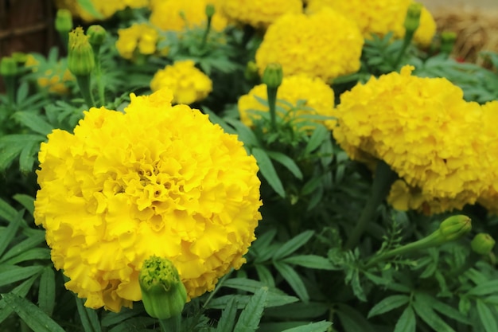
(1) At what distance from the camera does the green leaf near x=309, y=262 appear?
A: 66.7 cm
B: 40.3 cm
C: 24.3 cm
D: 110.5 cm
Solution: B: 40.3 cm
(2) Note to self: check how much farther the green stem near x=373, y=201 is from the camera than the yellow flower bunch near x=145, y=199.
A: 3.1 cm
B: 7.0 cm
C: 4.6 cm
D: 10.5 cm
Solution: D: 10.5 cm
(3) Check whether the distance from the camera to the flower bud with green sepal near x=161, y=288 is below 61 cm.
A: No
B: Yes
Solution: B: Yes
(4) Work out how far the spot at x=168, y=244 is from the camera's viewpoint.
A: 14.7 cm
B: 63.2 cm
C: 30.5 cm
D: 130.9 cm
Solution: C: 30.5 cm
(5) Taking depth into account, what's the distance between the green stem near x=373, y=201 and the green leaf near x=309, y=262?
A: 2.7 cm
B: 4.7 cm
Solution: B: 4.7 cm
